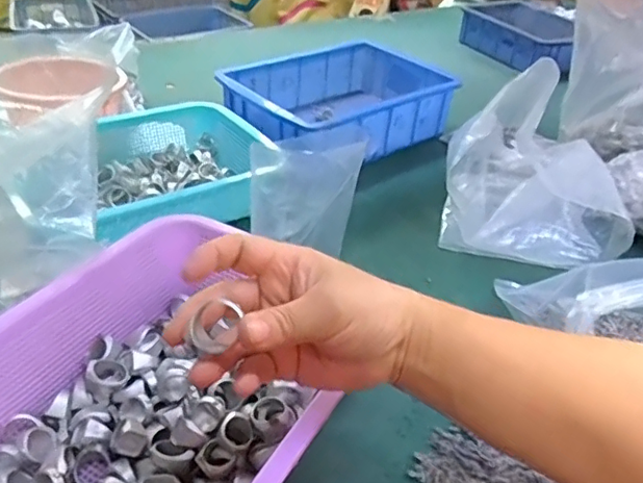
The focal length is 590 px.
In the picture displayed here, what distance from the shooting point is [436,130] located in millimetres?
858

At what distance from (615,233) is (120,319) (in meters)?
0.48

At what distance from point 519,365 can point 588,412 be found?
0.04 meters

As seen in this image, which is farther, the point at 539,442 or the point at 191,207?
the point at 191,207

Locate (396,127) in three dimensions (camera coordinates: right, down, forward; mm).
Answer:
(102, -154, 790)

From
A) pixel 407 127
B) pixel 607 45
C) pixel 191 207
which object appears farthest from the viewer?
pixel 407 127

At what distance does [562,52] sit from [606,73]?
388mm

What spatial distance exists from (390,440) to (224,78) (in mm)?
535

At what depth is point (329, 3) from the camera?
2758 millimetres

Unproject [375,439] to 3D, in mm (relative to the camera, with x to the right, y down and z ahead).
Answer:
(39, 145, 430)

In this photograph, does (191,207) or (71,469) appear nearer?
(71,469)

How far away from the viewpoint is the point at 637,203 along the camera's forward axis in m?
0.63

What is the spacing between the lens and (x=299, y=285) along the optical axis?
0.32m

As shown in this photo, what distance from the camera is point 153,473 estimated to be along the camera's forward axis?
14.60 inches

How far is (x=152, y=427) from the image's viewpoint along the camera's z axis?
39.8 centimetres

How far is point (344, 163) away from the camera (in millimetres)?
520

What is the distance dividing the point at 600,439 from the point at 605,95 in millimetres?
578

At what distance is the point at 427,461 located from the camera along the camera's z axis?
0.42 m

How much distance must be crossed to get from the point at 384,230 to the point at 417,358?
34.2 cm

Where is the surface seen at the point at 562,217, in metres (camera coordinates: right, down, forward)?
(0.255, -0.026, 0.619)

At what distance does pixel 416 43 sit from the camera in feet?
4.16

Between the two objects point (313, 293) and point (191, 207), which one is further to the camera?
point (191, 207)

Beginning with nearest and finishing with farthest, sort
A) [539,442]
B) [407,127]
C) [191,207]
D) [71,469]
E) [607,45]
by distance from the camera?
[539,442] < [71,469] < [191,207] < [607,45] < [407,127]
